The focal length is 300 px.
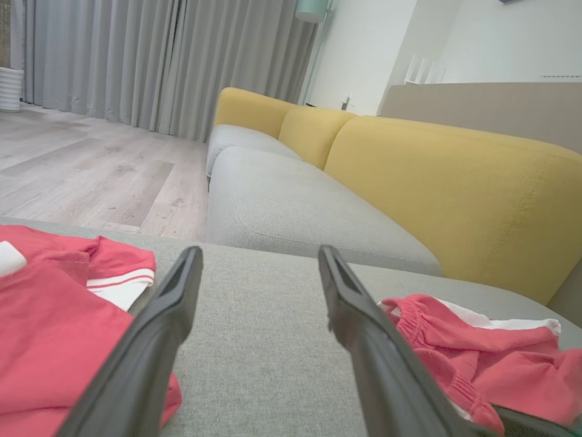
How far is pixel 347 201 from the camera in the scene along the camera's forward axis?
0.958 metres

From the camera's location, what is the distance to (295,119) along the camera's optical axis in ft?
7.856

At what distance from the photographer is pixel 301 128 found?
2190mm

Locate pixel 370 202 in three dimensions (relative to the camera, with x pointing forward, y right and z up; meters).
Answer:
(1.216, 0.311, 0.062)

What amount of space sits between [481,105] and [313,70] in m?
2.332

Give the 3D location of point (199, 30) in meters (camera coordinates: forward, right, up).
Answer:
(3.089, -0.966, 1.991)

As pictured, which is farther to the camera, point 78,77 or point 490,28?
point 78,77

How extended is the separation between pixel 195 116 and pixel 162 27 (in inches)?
36.10

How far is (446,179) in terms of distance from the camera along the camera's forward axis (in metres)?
0.905

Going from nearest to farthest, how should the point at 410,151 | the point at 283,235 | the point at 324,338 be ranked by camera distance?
the point at 324,338 → the point at 283,235 → the point at 410,151

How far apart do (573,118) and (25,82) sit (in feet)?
13.590

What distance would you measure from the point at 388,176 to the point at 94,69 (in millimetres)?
3280

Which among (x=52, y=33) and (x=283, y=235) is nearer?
(x=283, y=235)

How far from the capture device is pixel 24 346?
5.86 inches

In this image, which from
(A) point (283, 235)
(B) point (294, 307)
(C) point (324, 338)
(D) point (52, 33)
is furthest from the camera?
(D) point (52, 33)

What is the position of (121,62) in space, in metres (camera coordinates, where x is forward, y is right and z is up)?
(2.982, -1.782, 1.650)

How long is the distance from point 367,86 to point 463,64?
0.572 m

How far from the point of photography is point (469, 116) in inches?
50.61

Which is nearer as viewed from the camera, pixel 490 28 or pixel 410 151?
pixel 410 151

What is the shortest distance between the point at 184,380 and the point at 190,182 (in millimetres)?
1809

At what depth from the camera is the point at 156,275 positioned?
30.0cm

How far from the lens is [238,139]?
1816 millimetres

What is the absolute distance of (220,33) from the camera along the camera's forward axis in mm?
3150
